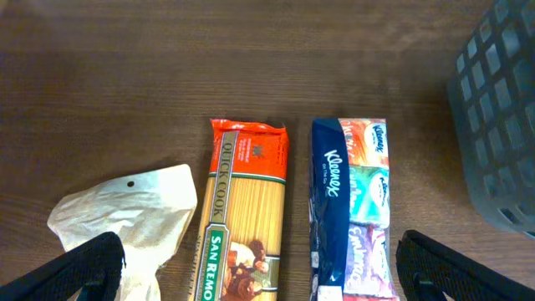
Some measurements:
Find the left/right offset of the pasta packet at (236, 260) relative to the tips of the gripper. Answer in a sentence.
I'd say 2.8 centimetres to the left.
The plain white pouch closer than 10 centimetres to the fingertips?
no
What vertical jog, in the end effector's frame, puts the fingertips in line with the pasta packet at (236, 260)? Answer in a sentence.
You'd move 13.2 centimetres down.
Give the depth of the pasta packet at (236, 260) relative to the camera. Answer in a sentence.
I'd say 25.4 centimetres.
